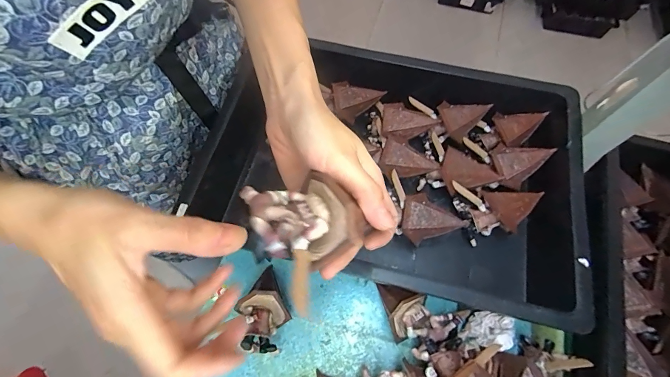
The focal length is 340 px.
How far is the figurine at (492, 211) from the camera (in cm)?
44.8
